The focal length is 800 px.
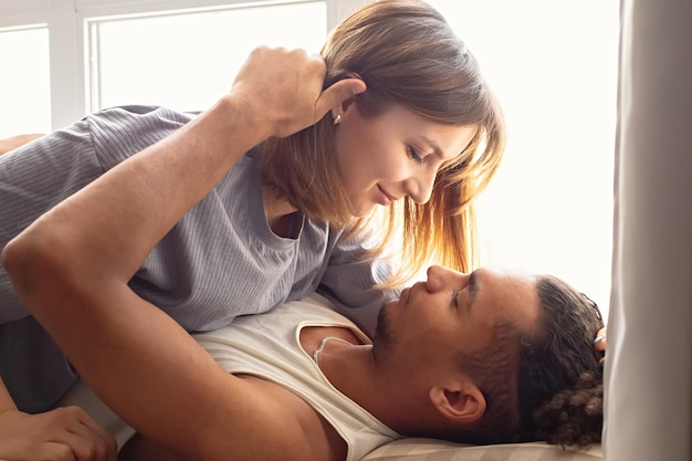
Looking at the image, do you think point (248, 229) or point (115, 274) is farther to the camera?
point (248, 229)

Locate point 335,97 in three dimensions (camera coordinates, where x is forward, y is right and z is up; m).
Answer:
(1.26, -0.02, 0.21)

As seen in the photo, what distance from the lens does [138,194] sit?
0.99m

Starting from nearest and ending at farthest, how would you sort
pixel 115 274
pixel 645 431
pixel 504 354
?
pixel 645 431 → pixel 115 274 → pixel 504 354

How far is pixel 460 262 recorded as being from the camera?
1561mm

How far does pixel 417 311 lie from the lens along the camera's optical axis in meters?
1.23

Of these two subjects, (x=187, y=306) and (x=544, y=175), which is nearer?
(x=187, y=306)

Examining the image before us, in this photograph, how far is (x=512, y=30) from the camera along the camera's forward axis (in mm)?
1793

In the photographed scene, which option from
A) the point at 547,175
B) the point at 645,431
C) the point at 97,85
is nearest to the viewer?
the point at 645,431

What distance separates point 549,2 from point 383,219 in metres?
0.63

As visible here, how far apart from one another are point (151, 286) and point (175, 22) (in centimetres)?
116

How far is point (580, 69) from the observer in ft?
5.66

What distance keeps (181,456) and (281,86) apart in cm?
55

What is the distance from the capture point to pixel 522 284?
3.96 feet

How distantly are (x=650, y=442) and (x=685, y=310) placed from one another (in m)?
0.09

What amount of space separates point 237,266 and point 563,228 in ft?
2.66

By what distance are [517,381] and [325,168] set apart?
457mm

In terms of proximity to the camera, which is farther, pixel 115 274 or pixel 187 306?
pixel 187 306

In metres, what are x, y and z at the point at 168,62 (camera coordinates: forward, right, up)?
(2.18, -0.48, 0.45)

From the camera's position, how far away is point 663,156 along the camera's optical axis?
53 cm

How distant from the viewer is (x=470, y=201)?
152 cm

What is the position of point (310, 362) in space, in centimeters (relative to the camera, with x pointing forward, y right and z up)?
(122, -5, -20)

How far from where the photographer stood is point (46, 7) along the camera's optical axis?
2.23 meters
